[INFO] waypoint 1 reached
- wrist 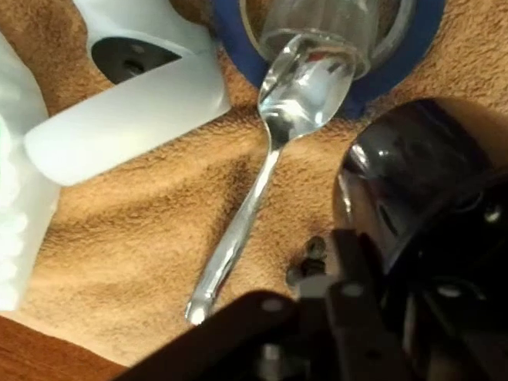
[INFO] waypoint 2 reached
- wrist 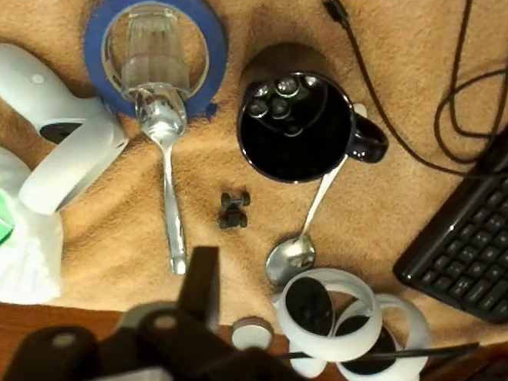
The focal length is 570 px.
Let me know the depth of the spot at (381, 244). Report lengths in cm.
The range from the camera to the spot at (381, 244) is 53.8 centimetres.
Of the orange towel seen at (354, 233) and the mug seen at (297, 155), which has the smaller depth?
Between the orange towel seen at (354, 233) and the mug seen at (297, 155), the lens is nearest to the mug.
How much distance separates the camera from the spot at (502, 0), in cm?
Measured from the camera, the spot at (502, 0) is 44.2 centimetres away.
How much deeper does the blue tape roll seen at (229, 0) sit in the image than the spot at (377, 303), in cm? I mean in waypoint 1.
The distance from the camera to the blue tape roll seen at (229, 0) exceeds that to the spot at (377, 303) by 13.4 centimetres.
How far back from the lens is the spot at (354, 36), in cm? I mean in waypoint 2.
Seen from the camera, the spot at (354, 36) lies at a depth of 45.1 centimetres.
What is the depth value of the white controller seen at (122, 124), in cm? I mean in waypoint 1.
The estimated depth of the white controller seen at (122, 124) from the camera is 22.2 centimetres.
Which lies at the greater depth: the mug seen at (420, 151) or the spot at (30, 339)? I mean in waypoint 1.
Between the mug seen at (420, 151) and the spot at (30, 339), the more distant from the lens is the spot at (30, 339).
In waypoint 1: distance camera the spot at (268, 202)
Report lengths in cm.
The spot at (268, 202) appears at a camera distance of 32.6 centimetres.
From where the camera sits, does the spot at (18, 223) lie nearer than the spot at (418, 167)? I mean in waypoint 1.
No.
